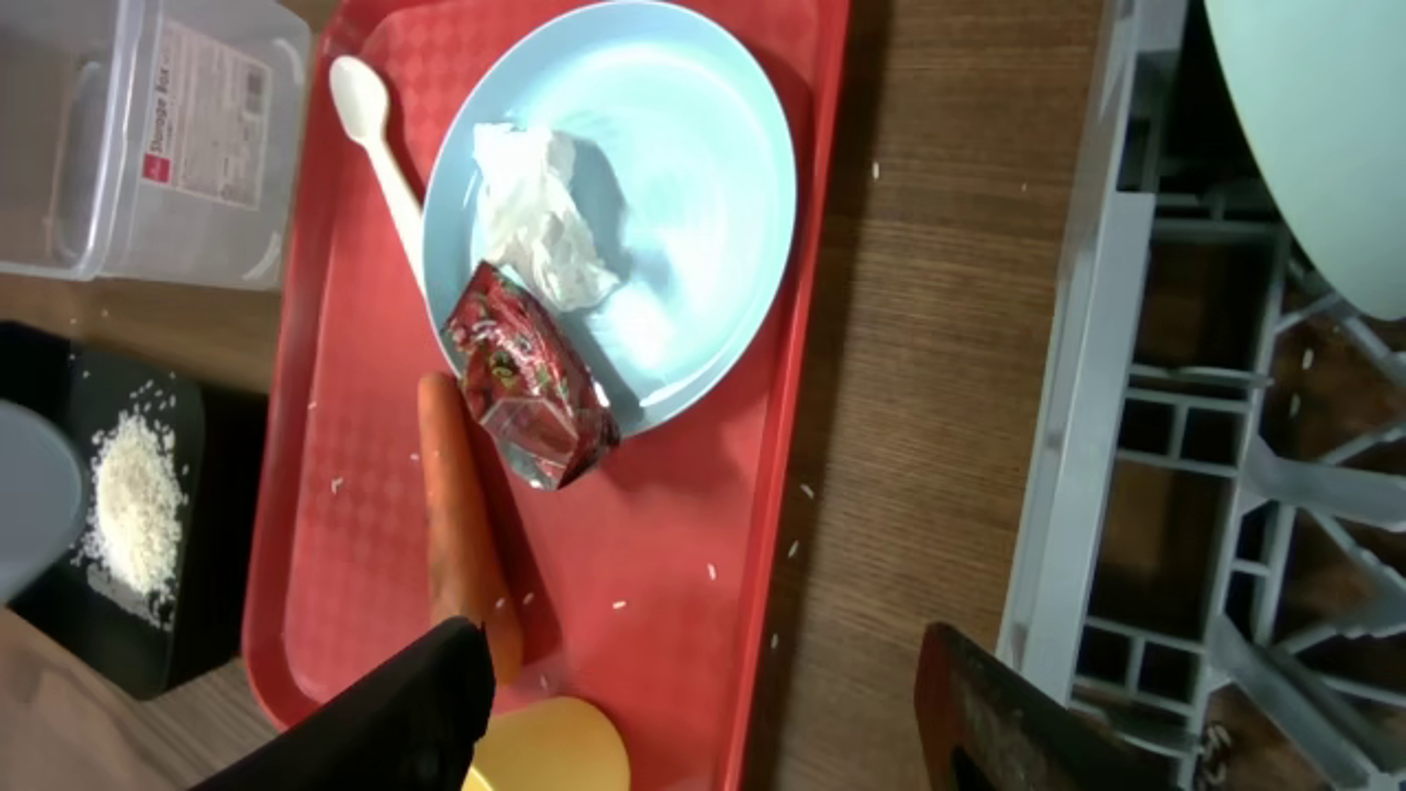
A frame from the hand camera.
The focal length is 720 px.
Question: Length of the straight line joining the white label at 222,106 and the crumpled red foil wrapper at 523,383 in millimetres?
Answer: 235

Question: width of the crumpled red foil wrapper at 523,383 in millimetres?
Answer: 50

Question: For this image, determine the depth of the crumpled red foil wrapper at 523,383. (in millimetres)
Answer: 298

